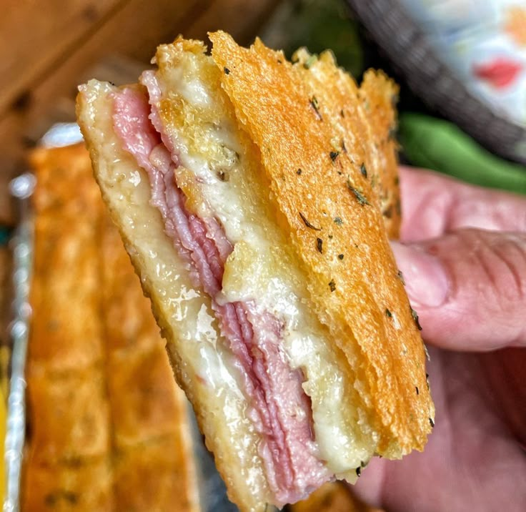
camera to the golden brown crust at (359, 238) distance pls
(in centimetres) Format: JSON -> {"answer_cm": 13.7}
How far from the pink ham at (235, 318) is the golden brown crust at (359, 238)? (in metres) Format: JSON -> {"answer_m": 0.025}
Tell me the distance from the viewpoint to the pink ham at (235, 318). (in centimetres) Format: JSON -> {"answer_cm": 13.3}
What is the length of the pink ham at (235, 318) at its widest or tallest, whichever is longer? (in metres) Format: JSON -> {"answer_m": 0.071}
